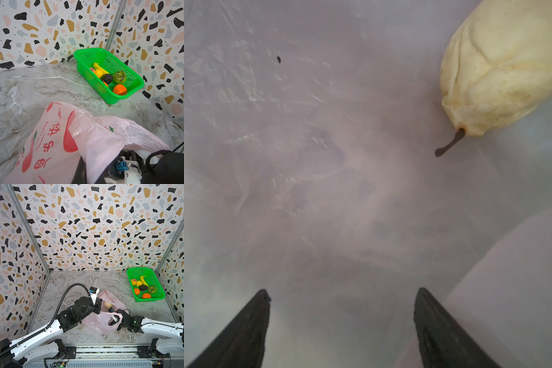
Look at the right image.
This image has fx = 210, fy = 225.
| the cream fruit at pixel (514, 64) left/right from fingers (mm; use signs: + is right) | +84 |
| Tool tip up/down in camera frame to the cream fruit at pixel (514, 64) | up |
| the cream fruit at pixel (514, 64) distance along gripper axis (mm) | 49 |
